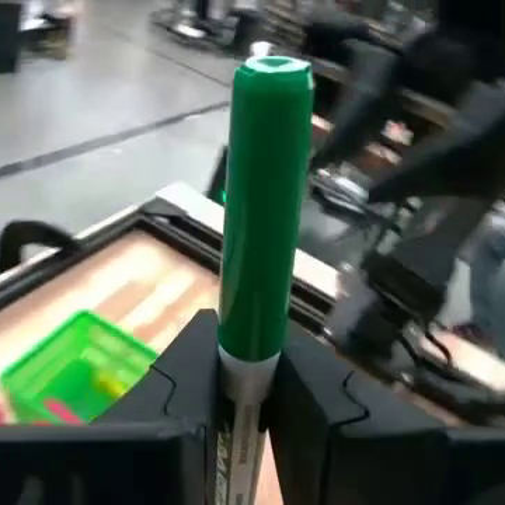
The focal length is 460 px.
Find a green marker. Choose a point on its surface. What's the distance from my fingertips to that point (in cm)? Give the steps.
Where the fingertips would meet: pixel (245, 335), depth ≈ 11.0 cm
Green marker: pixel (274, 77), depth ≈ 5.8 cm
Ahead = object depth - fingertip depth = 5.8 - 11.0 = -5.2 cm
Right of the fingertips ≈ -0.1 cm
Down from the fingertips ≈ -4.2 cm
Total distance = sqrt(ahead^2 + right^2 + down^2) = sqrt((-5.2)^2 + (-0.1)^2 + (-4.2)^2) = 6.7 cm
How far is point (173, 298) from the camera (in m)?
0.583
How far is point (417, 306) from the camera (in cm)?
53.6
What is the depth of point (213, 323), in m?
0.096
